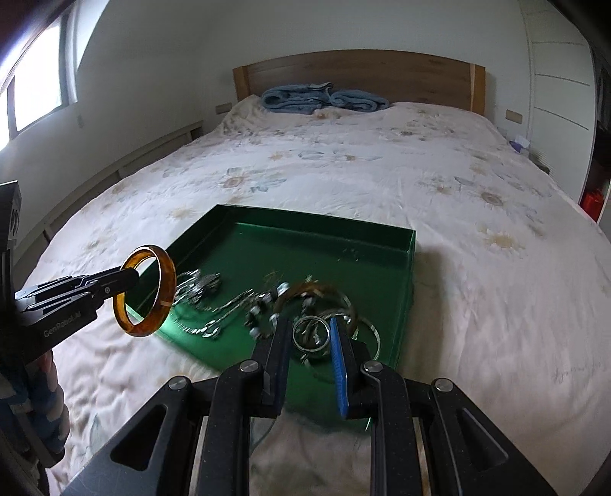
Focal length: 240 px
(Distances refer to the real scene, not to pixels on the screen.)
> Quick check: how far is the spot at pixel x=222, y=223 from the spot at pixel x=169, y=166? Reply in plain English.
roughly 0.701 metres
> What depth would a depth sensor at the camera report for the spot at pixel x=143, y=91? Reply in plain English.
Around 1.014 metres.
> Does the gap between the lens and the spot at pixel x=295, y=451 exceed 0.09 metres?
yes
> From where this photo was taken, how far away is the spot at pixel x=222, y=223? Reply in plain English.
It's roughly 0.366 metres from the lens.
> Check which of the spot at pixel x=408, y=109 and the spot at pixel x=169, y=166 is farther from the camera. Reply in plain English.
It would be the spot at pixel x=408, y=109.
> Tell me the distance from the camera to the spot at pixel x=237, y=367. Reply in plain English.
Somewhere near 0.075 metres.
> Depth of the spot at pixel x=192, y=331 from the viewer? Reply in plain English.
Approximately 0.216 metres.
